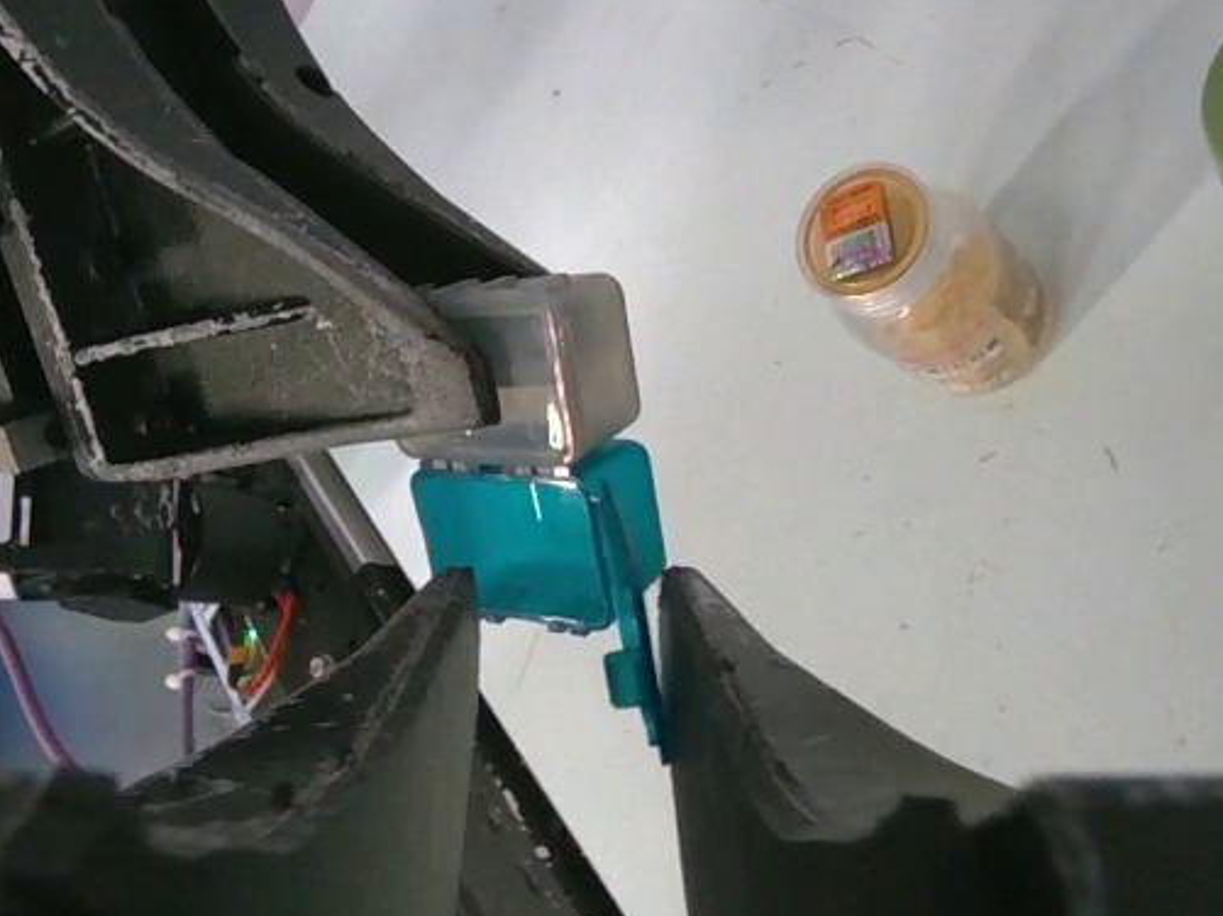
Query: What width must the gripper clear to close on the pale beige bottle? Roughly is fine.
Result: 46 mm
Query: Quick one: depth of the pale beige bottle? Roughly is fine.
Result: 284 mm
